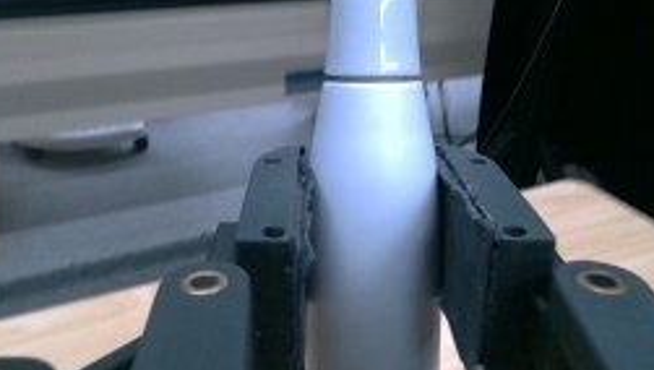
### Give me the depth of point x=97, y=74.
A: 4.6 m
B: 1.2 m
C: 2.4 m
B

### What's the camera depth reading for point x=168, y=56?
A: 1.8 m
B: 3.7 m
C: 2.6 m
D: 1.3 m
D

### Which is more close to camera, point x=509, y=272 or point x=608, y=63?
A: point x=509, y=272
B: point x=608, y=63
A

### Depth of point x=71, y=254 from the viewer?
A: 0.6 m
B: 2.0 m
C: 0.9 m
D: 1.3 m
D

